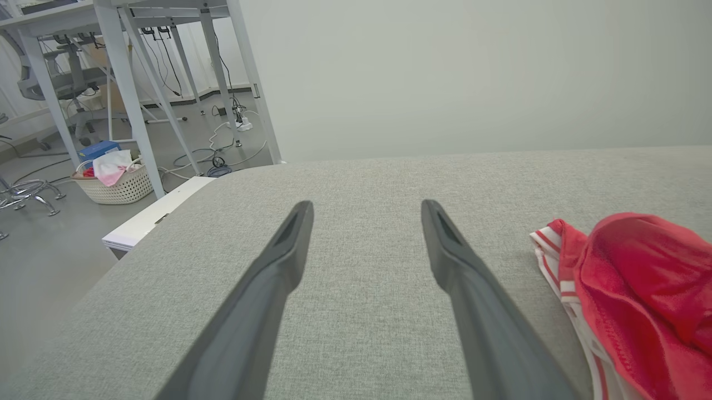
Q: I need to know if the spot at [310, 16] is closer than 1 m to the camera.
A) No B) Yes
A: B)
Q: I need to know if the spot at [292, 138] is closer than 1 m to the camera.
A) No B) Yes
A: B)
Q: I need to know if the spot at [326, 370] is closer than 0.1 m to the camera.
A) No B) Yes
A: A)
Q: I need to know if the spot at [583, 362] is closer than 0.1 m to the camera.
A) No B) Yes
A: A)
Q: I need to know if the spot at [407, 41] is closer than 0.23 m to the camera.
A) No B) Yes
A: A)
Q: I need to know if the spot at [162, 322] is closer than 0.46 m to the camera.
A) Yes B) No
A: A)
